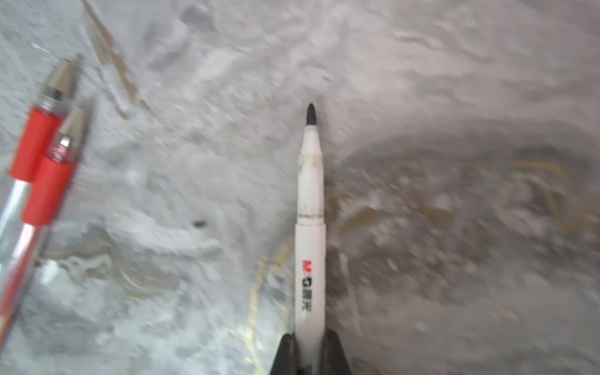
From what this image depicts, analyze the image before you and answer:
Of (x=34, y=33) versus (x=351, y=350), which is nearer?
(x=351, y=350)

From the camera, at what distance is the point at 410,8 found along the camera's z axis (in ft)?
0.282

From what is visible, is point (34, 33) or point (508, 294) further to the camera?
point (34, 33)

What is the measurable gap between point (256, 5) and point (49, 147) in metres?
0.099

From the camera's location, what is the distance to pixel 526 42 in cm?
7.8

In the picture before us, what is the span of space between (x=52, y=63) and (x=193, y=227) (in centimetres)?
9.4

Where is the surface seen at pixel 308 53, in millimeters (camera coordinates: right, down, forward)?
(3, -43, 95)

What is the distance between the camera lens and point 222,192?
4.16 inches

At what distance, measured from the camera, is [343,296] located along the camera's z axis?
9.5 centimetres

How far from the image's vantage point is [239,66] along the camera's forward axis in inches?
4.03

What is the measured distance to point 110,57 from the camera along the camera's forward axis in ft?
0.383

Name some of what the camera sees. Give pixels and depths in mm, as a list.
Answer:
- white-barrelled marker pen (310,204): 86 mm

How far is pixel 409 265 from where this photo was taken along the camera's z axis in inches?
3.49

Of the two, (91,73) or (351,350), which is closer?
(351,350)

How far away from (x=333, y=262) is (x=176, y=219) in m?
0.063

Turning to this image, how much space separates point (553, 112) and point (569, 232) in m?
0.032

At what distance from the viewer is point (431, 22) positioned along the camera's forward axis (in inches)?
3.33

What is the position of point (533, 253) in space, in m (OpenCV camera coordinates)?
(0.069, 0.018, 0.079)
